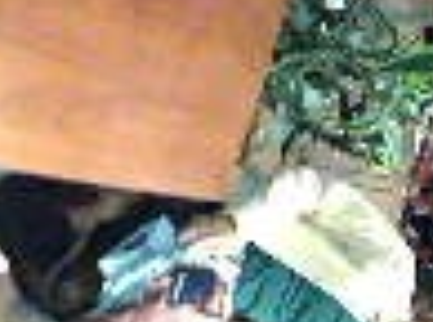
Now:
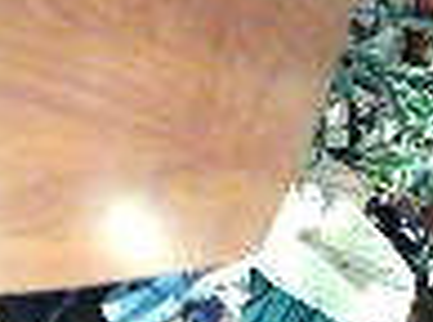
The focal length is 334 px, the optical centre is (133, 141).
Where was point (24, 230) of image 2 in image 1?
[9, 121]
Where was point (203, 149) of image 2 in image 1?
[139, 87]
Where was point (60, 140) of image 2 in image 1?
[30, 66]
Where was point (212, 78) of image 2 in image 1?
[139, 35]
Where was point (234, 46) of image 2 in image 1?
[156, 15]
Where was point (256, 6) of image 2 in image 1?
out of view
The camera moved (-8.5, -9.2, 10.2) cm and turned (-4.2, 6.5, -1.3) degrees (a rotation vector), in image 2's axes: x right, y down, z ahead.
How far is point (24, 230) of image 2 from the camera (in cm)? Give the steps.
Same point in image 1: (9, 121)
Lens distortion: too large to triangulate
Depth ≈ 17.9 cm
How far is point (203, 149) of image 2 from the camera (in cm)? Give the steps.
Same point in image 1: (139, 87)
Lens distortion: small
With the camera's turn undone = (139, 87) rotated by (4.2, -6.5, 1.3) degrees = (102, 61)
Disparity in x = 102 - 203 = -101 px
Pixels from centre = 102 - 133 = -31 px
Depth = (focal length · move right - pixels from centre · move ahead) / disparity = (334 · (-8.5) - (-31) · 10.2) / (-101) = (-2839 - (-316.2)) / (-101) = -2522.8 / (-101) = 25.0 cm
